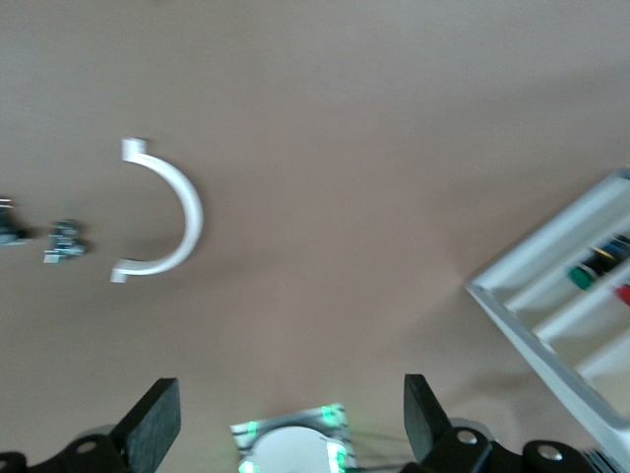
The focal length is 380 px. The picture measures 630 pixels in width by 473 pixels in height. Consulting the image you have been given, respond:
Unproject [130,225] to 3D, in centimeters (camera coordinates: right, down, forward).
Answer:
(-24.9, -2.1, 50.5)

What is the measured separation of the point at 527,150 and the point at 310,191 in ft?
0.995

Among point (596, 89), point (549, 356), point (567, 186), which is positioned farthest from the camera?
point (567, 186)

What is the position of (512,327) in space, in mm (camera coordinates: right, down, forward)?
(243, 109, 475)

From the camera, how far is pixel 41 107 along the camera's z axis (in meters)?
0.441

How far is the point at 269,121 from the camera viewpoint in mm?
473

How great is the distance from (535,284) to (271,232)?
360 millimetres

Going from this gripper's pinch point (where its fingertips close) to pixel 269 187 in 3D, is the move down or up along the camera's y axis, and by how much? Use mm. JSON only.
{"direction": "up", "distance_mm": 132}

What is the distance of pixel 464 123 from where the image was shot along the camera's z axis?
499mm

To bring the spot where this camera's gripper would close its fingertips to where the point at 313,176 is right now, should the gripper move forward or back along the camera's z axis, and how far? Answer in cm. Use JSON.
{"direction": "forward", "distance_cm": 34.1}

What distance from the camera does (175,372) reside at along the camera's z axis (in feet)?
1.970

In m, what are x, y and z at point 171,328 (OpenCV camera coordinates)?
(-0.219, 0.131, 0.570)

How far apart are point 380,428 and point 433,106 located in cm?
55.3

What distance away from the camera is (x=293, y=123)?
1.565 ft

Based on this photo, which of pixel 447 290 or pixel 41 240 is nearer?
pixel 41 240

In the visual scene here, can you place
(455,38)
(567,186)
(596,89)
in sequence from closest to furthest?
(455,38) < (596,89) < (567,186)

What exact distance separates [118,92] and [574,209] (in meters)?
0.627

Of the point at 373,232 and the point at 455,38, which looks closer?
the point at 455,38

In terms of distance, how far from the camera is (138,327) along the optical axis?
0.564 metres

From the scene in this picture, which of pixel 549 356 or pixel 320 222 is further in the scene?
pixel 320 222

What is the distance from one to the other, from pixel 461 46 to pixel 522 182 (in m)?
0.207

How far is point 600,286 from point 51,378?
76.4 centimetres

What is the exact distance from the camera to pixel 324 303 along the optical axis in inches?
22.87

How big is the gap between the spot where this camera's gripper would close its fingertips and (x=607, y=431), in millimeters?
343

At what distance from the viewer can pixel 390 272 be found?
57.2 centimetres

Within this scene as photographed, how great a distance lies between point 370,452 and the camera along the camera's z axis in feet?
2.340

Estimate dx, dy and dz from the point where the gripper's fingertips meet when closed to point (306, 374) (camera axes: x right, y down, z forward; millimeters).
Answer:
(-8, 159, 465)
